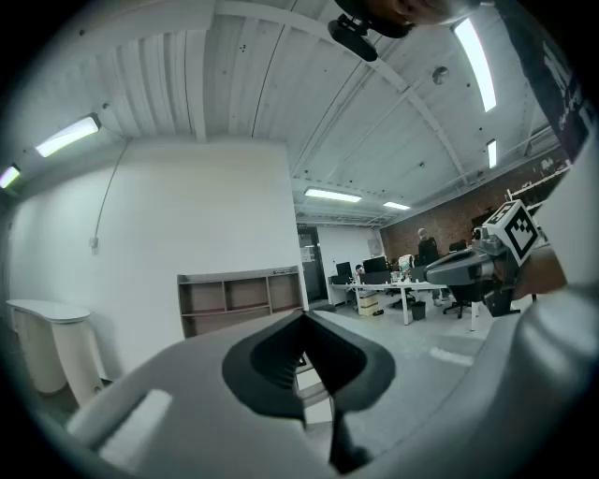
More than 200 cm between the camera and the point at 235,213?
Answer:
no
Quick one: the point at 233,208 or the point at 382,242, which is farther out from the camera?
Answer:
Of the point at 382,242 and the point at 233,208, the one with the larger depth is the point at 382,242.
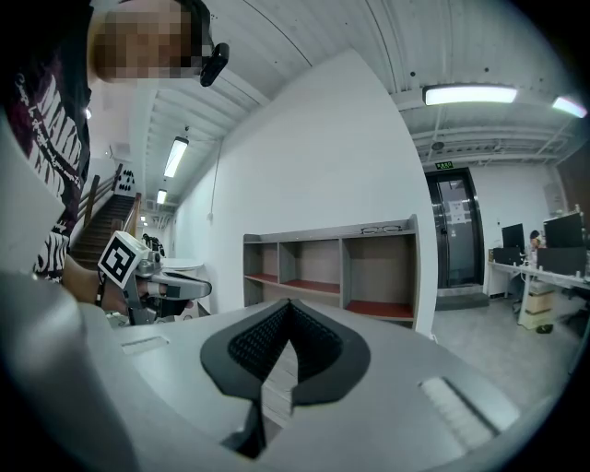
More than 500 cm between the camera and the point at 187,193?
Answer:
no
Quick one: the point at 182,241 or the point at 345,169, which is farther out from the camera?
Answer:
Of the point at 345,169 and the point at 182,241, the one with the larger depth is the point at 182,241.
